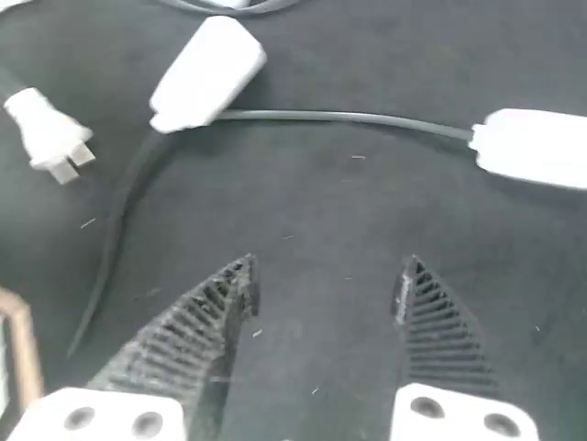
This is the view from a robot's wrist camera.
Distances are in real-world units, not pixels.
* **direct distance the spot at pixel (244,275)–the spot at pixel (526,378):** 17.6 cm
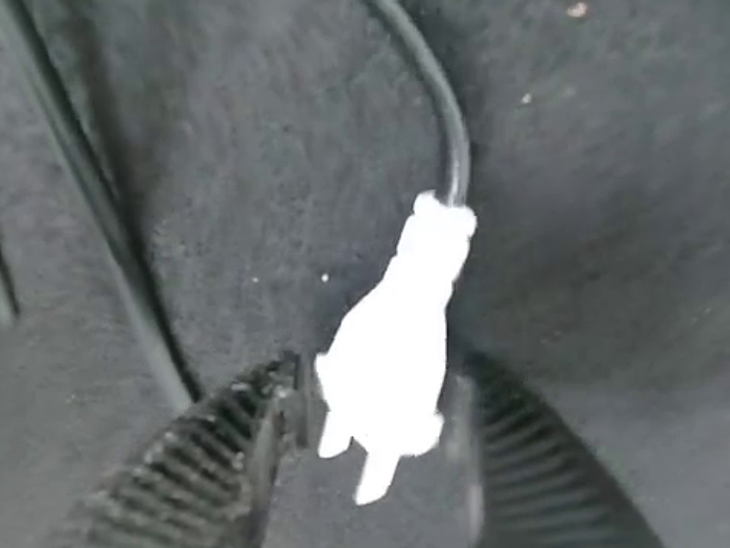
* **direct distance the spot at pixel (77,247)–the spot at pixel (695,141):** 9.6 cm
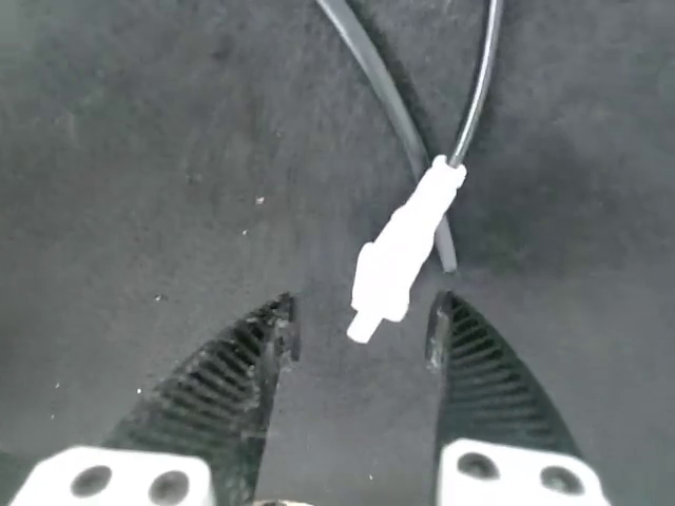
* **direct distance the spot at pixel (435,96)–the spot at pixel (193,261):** 8.4 cm
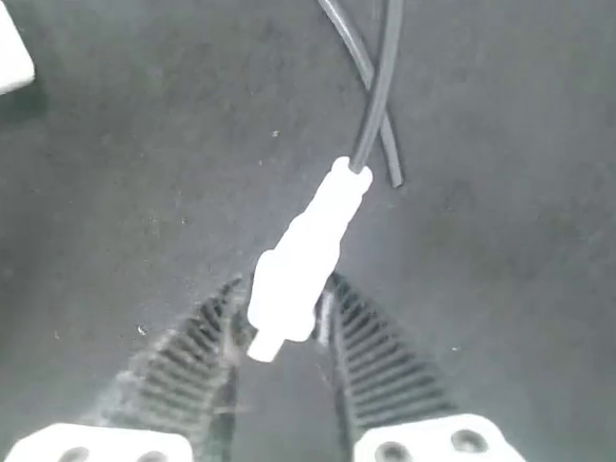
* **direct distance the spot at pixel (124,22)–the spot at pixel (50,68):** 3.4 cm
